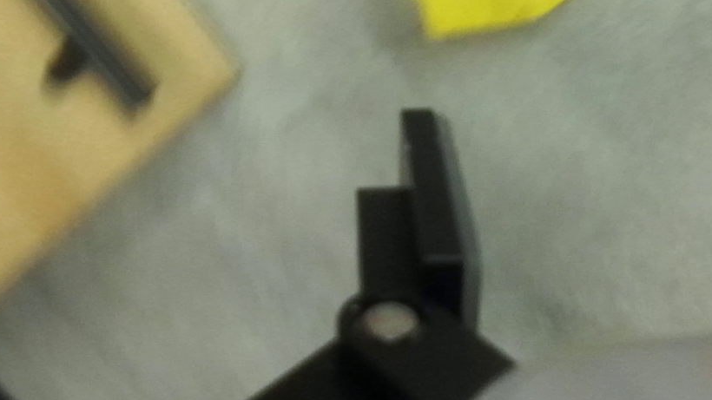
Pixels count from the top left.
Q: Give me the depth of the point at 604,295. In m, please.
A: 0.365 metres
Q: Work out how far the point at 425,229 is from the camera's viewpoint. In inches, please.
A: 4.6 inches
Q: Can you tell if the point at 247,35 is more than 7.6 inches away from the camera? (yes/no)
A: Yes
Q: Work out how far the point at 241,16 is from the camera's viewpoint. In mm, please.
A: 373 millimetres
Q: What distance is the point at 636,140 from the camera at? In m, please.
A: 0.320 metres
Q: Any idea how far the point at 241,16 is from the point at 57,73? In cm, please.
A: 8.6 centimetres
